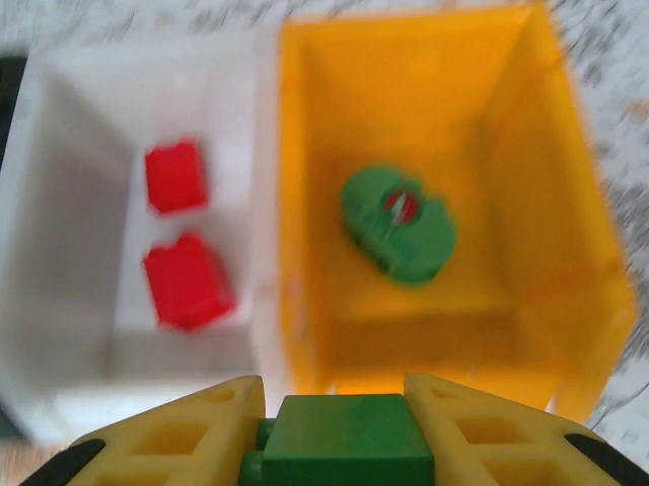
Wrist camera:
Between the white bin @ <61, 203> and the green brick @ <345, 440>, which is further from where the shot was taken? the white bin
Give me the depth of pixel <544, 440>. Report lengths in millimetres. about 61 millimetres
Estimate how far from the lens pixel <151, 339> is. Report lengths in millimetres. about 217 millimetres
